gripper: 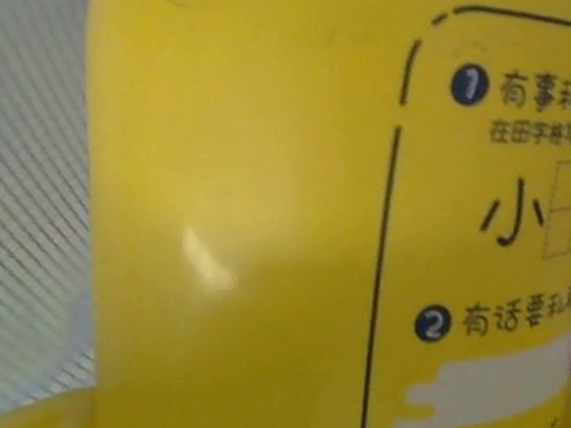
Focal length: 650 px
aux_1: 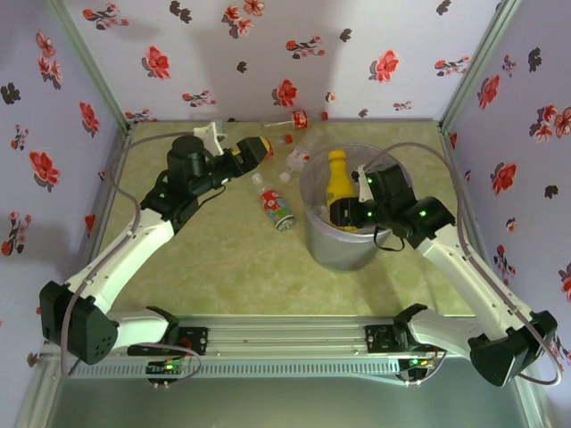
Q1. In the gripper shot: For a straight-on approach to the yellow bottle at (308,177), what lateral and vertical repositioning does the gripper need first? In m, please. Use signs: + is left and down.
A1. (+0.002, -0.045)

